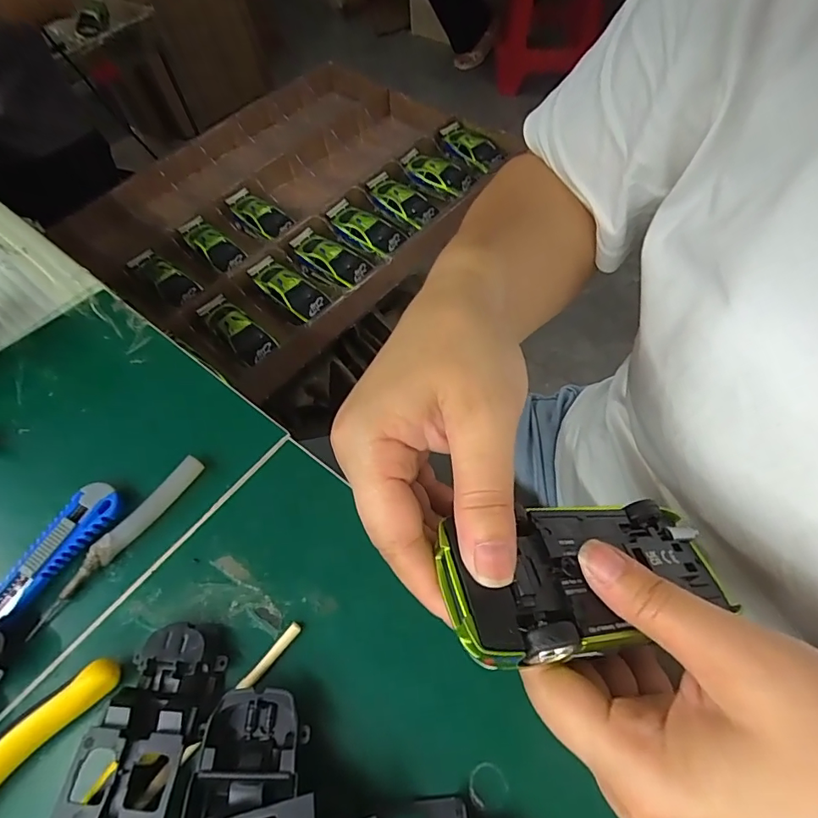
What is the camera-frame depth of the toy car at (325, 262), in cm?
66.3
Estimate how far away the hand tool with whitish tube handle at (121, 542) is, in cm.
25.0
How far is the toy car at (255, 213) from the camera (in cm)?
71.4
